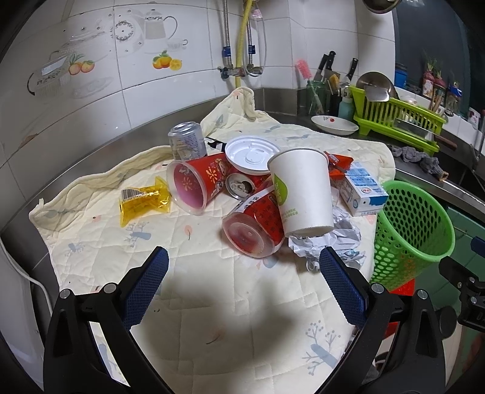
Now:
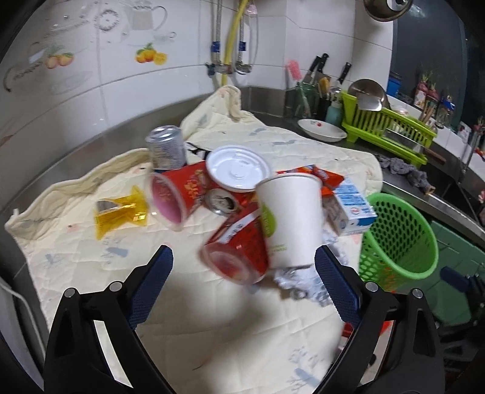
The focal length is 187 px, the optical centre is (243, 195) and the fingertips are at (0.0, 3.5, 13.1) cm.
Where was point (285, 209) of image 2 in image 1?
[294, 178]
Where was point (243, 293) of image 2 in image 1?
[261, 267]
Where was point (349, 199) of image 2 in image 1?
[360, 181]
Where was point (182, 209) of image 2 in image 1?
[203, 192]
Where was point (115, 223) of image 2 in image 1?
[140, 211]
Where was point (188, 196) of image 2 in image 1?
[209, 180]
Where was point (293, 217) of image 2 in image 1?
[303, 185]
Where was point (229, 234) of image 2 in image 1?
[246, 204]
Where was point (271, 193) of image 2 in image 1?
[281, 165]
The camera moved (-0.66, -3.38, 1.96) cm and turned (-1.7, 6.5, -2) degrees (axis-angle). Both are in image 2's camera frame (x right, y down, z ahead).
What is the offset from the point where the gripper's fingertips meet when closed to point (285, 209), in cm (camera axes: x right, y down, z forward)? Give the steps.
Same point in image 1: (294, 178)
Lens distortion: small
Corrected for the turn = (294, 178) rotated by (1.7, -6.5, 2) degrees = (273, 174)
Parallax in y = 174 - 209 = -35 px
Pixels from centre = 174 - 195 = -21 px
Depth = (focal length · move down - pixels from centre · move ahead) / parallax = (187 · (-3.38) - (-21) · 1.96) / (-35) = (-632.06 - (-41.16)) / (-35) = -590.9 / (-35) = 16.9 cm
Right of the camera = (x - centre x) · depth / focal length = (285 - 243) · 16.9 / 187 = 3.8 cm
Down from the camera = (y - centre y) · depth / focal length = (209 - 195) · 16.9 / 187 = 1.3 cm
Offset = (right, down, depth) - fingertips = (3.8, 1.3, 16.9) - (0.0, 3.5, 13.1) = (3.8, -2.2, 3.8) cm
Between the fingers? no
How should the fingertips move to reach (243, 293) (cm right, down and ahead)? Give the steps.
Same point in image 1: (261, 267)
Lens distortion: too large to triangulate
Depth by eye ≈ 20.1 cm
Right of the camera ≈ 0.0 cm
Down from the camera ≈ 11.6 cm
Offset = (right, down, depth) - fingertips = (0.0, 11.6, 20.1) - (0.0, 3.5, 13.1) = (0.0, 8.1, 7.0) cm
Between the fingers? no
